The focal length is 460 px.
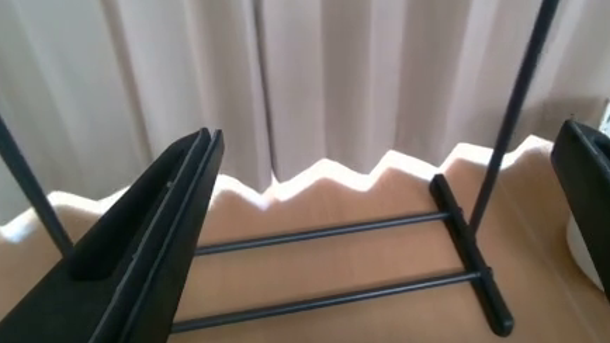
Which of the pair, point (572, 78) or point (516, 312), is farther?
point (572, 78)

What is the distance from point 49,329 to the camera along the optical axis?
4.82 inches

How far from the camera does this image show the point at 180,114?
922 millimetres

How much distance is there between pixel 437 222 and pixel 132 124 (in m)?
0.675

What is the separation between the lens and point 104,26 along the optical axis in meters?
0.788

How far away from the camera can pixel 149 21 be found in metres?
0.788

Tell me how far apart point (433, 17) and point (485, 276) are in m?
0.523

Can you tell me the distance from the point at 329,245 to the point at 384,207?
16.8 cm

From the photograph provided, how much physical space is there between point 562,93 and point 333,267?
69.0 centimetres

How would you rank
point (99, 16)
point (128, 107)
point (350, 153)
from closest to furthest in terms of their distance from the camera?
point (99, 16)
point (128, 107)
point (350, 153)

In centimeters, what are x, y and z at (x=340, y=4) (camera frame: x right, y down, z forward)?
(6.7, -30.1, 82.2)

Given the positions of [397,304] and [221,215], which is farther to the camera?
[221,215]

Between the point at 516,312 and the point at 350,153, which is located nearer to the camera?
the point at 516,312

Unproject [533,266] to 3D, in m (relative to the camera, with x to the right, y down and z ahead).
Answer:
(0.491, 0.204, 0.947)

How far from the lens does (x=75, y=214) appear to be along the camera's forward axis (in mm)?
1068

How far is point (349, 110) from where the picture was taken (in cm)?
98.4

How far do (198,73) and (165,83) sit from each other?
65mm

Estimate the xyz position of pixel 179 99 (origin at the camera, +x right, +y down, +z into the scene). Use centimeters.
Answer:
(-23.5, -13.9, 90.5)

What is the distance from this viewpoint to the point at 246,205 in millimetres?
1091

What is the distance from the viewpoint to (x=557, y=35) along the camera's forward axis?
2.986ft

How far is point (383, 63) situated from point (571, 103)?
53.2 centimetres

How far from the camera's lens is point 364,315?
2.911 ft

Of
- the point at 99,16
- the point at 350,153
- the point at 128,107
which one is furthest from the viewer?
the point at 350,153
